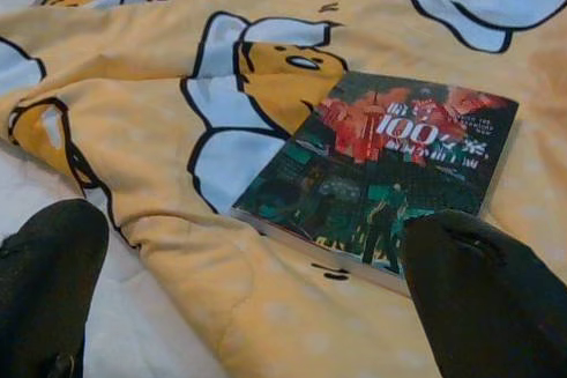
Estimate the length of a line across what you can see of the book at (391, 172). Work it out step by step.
Real size ≈ 13.7 cm
Edges: (294, 134), (481, 207)
Size in the image = √((481 - 294)² + (207 - 134)²) = 201 px
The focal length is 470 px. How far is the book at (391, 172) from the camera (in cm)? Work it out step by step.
Depth = focal length × real size / size in the image = 470 × 13.7 / 201 = 32.0 cm
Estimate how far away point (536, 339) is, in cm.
6.3
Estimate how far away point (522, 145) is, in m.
0.33
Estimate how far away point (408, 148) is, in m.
0.34
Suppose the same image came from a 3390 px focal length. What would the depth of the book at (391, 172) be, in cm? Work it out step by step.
Depth = focal length × real size / size in the image = 3390 × 13.7 / 201 = 231.1 cm
